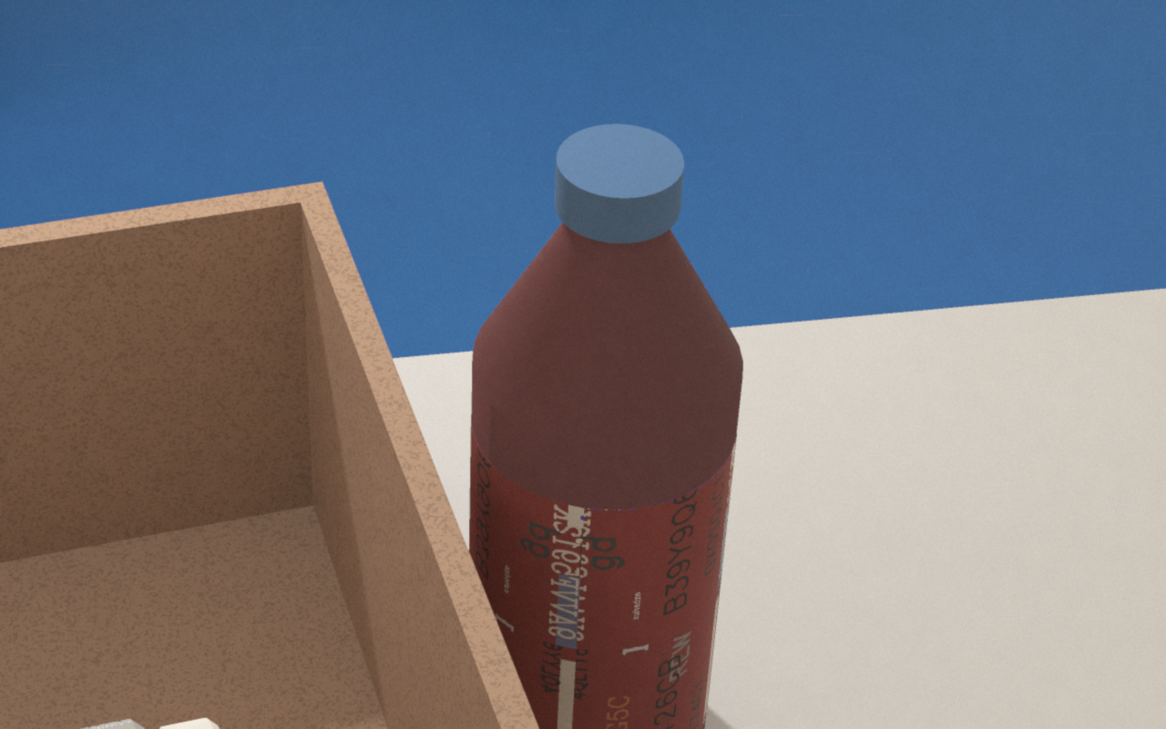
distance from the spot at (328, 258) to the bottle at (607, 449)? Tell me briefly.
Answer: They're about 123mm apart.
distance from the spot at (296, 254) to the spot at (6, 623)? Tell me briefly.
Answer: They're about 140mm apart.
distance from the spot at (124, 538) to the spot at (12, 668)? Tell me briefly.
Answer: They're about 59mm apart.
distance from the spot at (731, 385) to the spot at (571, 369)? Tell me briefly.
Answer: They're about 43mm apart.
camera to the spot at (328, 258) distance pls
Tell me briefly.
Answer: About 665mm.
